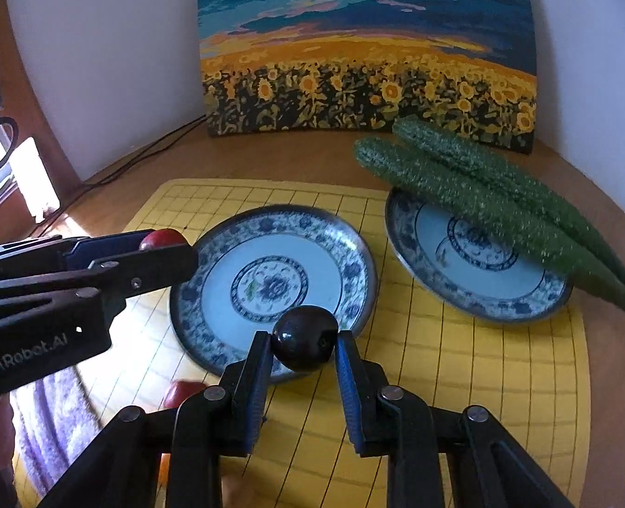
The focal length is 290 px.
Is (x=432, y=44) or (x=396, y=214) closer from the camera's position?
(x=396, y=214)

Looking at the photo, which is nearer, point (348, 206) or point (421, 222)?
point (421, 222)

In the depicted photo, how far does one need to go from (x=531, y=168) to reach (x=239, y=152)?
39.6 centimetres

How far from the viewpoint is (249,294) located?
19.8 centimetres

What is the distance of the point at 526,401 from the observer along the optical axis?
125 mm

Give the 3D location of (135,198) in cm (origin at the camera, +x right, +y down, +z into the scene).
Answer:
(-23.8, -7.8, 32.6)

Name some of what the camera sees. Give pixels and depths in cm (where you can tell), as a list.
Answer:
- apple [161, 237]: 12.9 cm
- sunflower painting [365, 47]: 29.5 cm
- purple towel [49, 417]
- cable [144, 155]
- dark plum [303, 337]: 11.0 cm

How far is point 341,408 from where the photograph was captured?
0.478ft

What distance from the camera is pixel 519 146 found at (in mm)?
306

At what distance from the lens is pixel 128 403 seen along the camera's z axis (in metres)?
0.151

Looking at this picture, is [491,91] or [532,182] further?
[491,91]

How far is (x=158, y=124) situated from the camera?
1.418 feet

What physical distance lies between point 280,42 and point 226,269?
0.318 metres

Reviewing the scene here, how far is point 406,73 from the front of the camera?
302 millimetres

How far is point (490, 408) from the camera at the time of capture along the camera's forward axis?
12.9 cm

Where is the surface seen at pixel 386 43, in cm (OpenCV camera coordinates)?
(9.7, -27.2, 28.5)

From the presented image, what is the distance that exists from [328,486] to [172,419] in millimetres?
104

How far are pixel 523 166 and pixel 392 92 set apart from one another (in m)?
0.200
